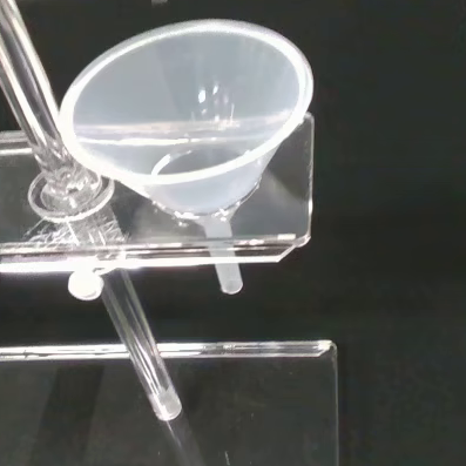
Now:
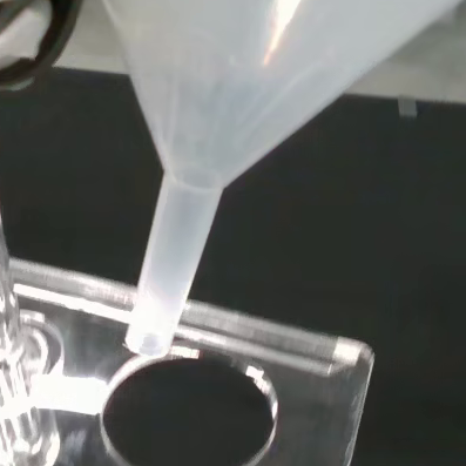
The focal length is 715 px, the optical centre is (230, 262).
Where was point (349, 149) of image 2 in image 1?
[346, 21]
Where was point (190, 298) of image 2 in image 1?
hidden
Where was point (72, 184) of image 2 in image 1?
hidden
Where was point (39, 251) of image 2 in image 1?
hidden
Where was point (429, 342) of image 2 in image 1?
[428, 198]
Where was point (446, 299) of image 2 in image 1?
[445, 155]
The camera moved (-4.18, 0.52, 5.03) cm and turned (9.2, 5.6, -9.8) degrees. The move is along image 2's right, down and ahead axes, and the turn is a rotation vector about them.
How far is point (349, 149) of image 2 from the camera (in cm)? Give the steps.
Match in image 1: (346, 21)
Lens distortion: small
Corrected for the turn = (346, 21) rotated by (-9.2, -5.6, 9.8) degrees = (300, 161)
Disparity in x = 300 - 349 = -49 px
Pixels from centre = 300 - 230 = 70 px
Depth = (focal length * move right - pixels from centre * move ahead) / disparity = (715 * (-4.18) - 70 * 5.03) / (-49) = (-2988.7 - 352.1) / (-49) = -3340.8 / (-49) = 68.2 cm
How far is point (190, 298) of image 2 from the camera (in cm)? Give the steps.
Match in image 1: hidden, so can't triangulate
Depth: about 50.3 cm
